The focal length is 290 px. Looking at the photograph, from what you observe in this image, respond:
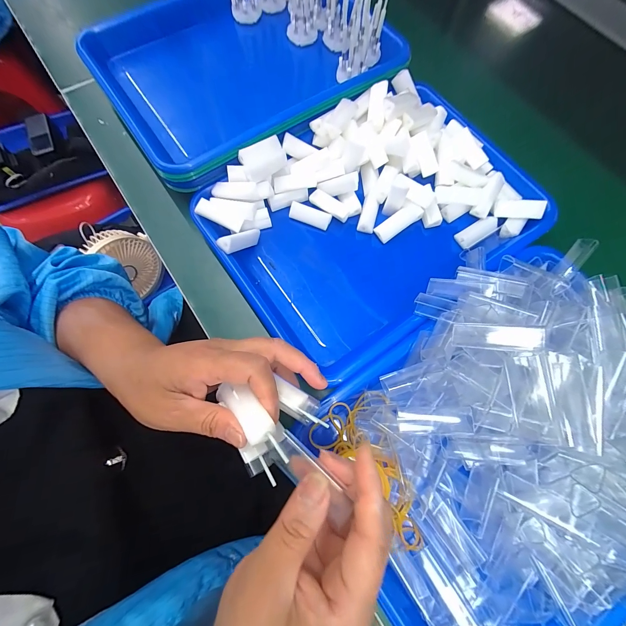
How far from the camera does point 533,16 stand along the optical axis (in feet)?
3.755

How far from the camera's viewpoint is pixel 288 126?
314 mm

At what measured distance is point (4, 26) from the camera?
0.693 m

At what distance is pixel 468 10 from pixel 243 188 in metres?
1.404

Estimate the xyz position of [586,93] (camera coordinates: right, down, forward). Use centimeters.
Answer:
(122.2, -98.1, 128.7)

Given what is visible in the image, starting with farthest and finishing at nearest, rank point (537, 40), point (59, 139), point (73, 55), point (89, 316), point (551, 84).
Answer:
1. point (551, 84)
2. point (537, 40)
3. point (59, 139)
4. point (73, 55)
5. point (89, 316)

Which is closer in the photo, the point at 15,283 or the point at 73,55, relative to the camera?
the point at 15,283

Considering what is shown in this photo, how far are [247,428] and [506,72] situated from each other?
5.972 feet

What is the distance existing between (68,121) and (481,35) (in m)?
1.532

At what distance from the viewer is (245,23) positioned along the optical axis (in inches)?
15.34

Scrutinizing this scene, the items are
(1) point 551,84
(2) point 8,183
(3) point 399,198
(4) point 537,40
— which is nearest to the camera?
(3) point 399,198

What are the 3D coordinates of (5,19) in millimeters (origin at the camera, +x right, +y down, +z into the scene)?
(-734, -700, 687)

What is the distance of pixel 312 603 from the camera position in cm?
13.4

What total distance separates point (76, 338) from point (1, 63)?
3.545ft

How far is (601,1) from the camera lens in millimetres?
1017

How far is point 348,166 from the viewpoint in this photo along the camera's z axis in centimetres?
33.1

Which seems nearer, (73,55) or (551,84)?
(73,55)

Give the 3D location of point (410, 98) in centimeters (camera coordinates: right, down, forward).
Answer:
(10.7, -23.7, 31.8)

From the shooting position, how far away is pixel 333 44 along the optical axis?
1.210 feet

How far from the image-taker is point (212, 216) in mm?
290

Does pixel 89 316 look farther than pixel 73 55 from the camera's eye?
No

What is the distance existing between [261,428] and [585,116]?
6.585ft

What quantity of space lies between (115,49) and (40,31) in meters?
0.276
